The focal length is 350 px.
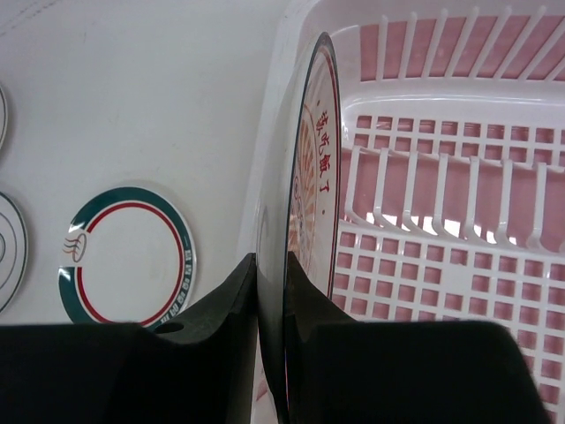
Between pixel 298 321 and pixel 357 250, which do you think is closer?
pixel 298 321

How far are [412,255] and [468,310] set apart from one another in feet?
0.21

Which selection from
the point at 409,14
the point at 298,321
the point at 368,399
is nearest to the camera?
the point at 368,399

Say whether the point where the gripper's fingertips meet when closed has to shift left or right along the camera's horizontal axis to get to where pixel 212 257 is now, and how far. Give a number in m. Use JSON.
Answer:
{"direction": "left", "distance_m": 0.073}

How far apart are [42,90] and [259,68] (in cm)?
30.7

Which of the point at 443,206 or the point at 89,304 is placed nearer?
the point at 443,206

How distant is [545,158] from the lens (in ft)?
1.00

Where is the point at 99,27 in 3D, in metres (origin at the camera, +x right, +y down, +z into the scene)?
(-0.246, -0.248, 0.459)

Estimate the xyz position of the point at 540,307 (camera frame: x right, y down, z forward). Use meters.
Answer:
(0.214, 0.078, 0.288)

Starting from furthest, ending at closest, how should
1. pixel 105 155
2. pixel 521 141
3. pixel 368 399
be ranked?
pixel 105 155 → pixel 521 141 → pixel 368 399

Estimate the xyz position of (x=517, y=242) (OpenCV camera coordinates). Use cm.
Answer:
(20.2, 2.4, 29.9)

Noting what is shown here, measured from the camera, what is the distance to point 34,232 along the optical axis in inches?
17.22

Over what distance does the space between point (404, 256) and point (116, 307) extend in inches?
12.63

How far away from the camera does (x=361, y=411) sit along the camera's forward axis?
29 millimetres

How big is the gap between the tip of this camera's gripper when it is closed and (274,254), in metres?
0.05

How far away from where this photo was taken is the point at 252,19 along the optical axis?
0.41 metres

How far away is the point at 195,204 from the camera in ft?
1.29

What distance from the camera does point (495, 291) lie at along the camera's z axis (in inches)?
11.70

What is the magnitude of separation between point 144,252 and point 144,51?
0.827ft

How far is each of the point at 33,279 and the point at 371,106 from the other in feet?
1.47

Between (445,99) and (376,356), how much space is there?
0.35m

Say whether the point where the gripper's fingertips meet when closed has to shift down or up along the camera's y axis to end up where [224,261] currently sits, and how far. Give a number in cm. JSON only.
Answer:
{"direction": "down", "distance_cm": 3.1}

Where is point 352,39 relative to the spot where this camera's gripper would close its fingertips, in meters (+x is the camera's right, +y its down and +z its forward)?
(0.058, -0.155, 0.120)

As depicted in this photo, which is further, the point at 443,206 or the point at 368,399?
the point at 443,206

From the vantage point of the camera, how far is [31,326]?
0.03 metres

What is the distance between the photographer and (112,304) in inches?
15.70

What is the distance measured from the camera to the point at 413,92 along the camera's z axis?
33.2cm
